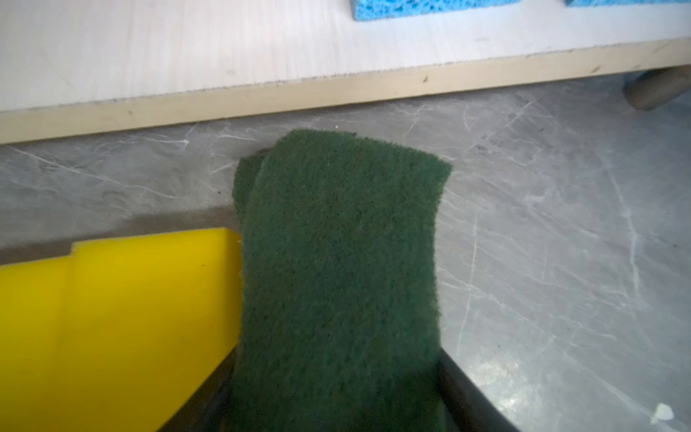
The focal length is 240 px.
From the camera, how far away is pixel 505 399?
0.12m

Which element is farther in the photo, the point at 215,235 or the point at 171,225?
the point at 171,225

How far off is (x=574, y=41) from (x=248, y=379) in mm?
171

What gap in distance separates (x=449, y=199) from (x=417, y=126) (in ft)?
0.17

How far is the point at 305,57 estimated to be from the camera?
9.7cm

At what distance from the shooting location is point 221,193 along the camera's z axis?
0.15 meters

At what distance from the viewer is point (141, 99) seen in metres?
0.09

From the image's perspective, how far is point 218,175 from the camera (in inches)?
6.05

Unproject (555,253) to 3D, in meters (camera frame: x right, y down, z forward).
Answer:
(0.130, 0.023, 0.144)

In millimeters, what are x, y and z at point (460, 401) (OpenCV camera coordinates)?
(33, 47, 64)

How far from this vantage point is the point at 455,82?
10.8cm

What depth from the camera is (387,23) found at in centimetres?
10.3

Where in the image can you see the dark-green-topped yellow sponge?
(337, 243)

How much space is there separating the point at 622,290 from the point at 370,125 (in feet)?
0.57

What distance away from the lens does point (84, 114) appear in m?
0.10

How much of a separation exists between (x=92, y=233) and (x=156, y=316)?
84 mm

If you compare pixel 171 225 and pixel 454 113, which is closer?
pixel 171 225

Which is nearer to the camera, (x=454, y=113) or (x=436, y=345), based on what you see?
(x=436, y=345)
